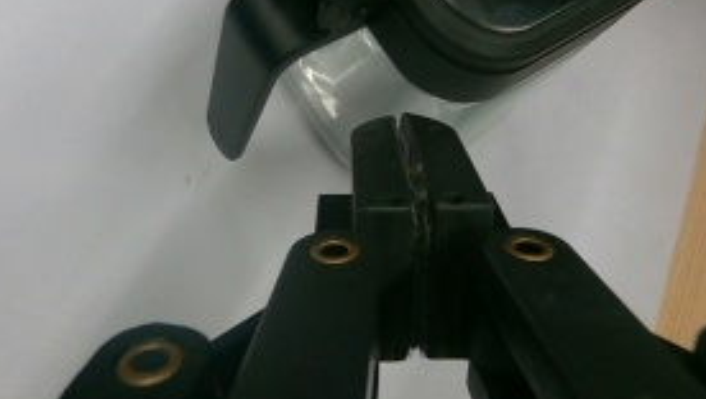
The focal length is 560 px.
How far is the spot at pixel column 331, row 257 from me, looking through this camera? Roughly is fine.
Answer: 0.08 m
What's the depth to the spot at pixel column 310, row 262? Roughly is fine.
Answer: 0.08 m
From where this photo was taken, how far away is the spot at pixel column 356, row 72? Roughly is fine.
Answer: 0.20 m
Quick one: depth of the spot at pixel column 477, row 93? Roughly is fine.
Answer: 0.11 m
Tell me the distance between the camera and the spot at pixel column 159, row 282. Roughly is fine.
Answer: 0.16 m
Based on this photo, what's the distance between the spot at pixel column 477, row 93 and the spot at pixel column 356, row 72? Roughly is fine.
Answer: 0.10 m
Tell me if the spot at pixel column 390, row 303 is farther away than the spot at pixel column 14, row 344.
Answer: nope
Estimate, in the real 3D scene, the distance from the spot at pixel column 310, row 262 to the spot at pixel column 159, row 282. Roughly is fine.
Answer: 0.10 m
